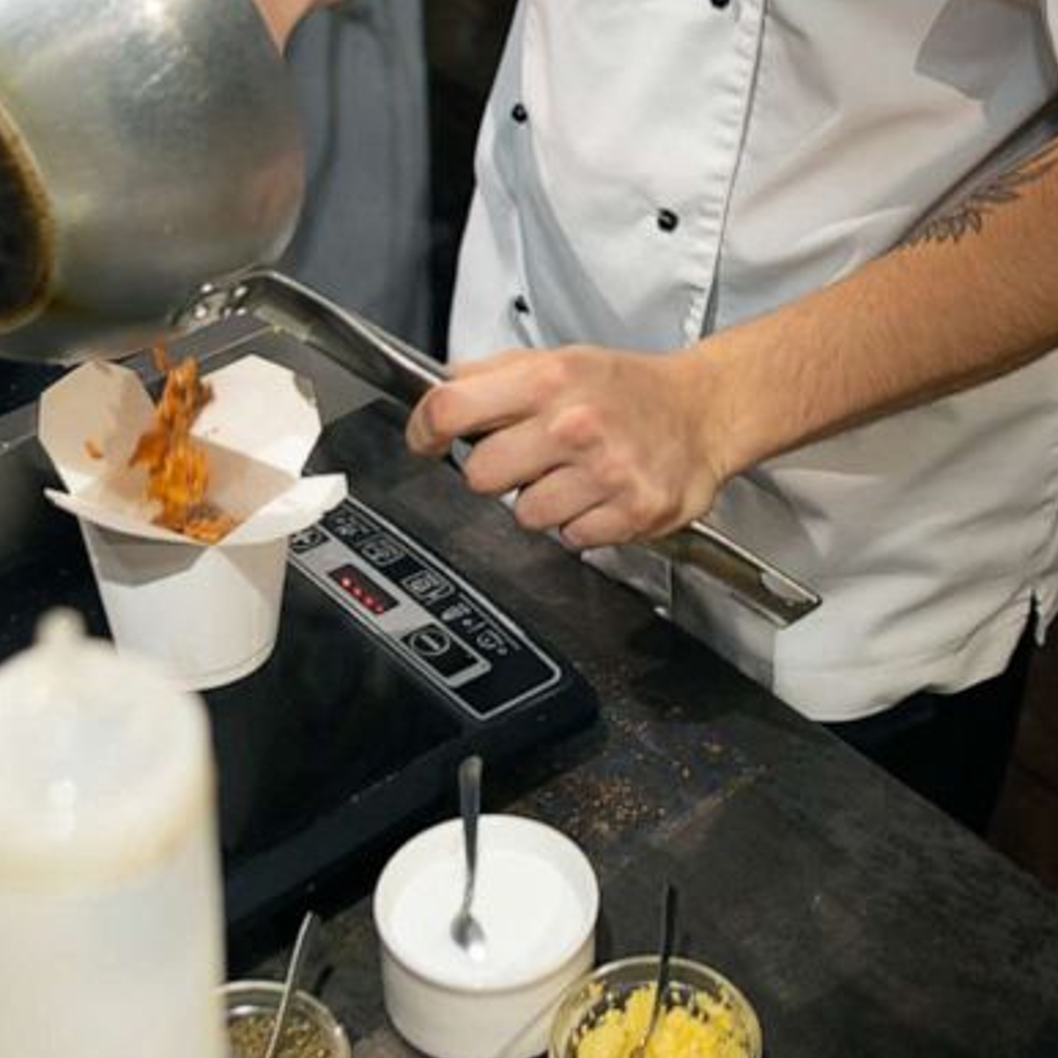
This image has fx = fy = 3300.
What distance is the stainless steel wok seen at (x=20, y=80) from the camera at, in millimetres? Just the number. 1015
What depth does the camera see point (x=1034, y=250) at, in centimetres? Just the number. 127.8
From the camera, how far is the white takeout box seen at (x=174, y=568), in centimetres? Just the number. 129.1
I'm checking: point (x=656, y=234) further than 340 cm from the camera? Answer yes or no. No.
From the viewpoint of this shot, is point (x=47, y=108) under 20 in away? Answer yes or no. No.
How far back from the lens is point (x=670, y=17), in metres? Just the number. 1.433
